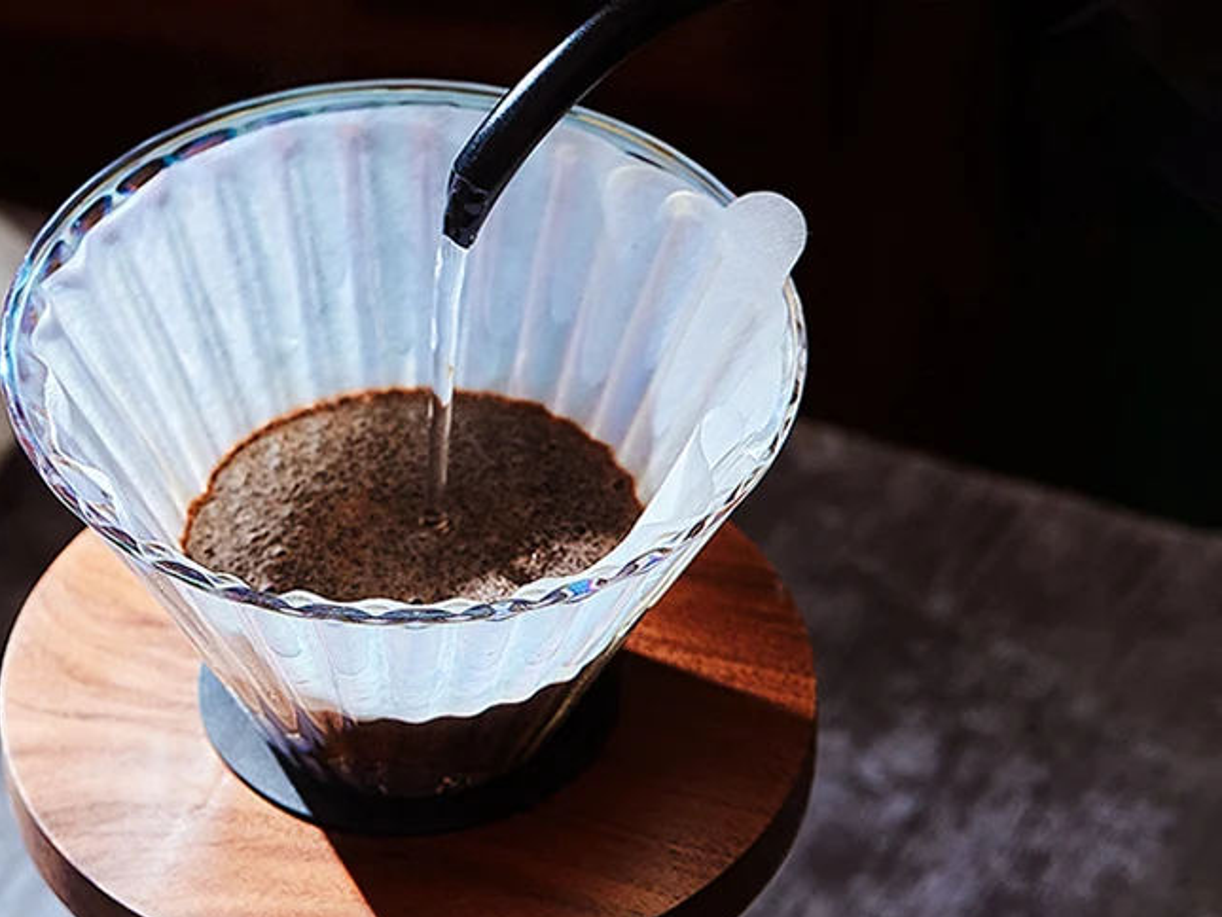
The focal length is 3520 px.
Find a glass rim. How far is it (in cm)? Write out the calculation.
Position in the image: (309, 601)
Edges: (14, 288), (781, 442)
Apparent size = √((781 − 14)² + (442 − 288)²) = 782 px
Real size ≈ 11.6 cm
Depth = focal length × real size / apparent size = 3520 × 11.6 / 782 = 52.2 cm
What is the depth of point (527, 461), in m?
0.537
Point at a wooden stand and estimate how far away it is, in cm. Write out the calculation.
Position in the image: (432, 891)
Edges: (17, 817), (802, 811)
Apparent size = √((802 − 17)² + (817 − 811)²) = 785 px
Real size ≈ 11.9 cm
Depth = focal length × real size / apparent size = 3520 × 11.9 / 785 = 53.4 cm
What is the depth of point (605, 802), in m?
0.541
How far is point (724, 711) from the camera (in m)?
0.553
